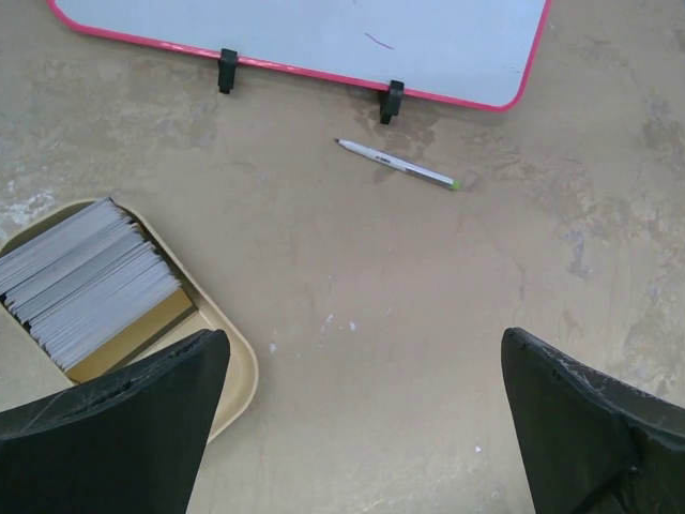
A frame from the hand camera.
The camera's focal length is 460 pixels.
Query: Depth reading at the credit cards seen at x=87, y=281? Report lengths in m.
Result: approx. 0.311 m
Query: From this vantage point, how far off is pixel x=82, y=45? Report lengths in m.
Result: approx. 0.404 m
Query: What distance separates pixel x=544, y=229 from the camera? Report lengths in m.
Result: approx. 0.488 m
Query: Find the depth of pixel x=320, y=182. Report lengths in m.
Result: approx. 0.432 m
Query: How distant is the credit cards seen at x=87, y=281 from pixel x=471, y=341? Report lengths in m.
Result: approx. 0.321 m
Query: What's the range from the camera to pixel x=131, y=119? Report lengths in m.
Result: approx. 0.400 m
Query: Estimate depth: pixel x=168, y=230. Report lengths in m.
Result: approx. 0.387 m
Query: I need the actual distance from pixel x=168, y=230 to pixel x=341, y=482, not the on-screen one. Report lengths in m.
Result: approx. 0.249 m
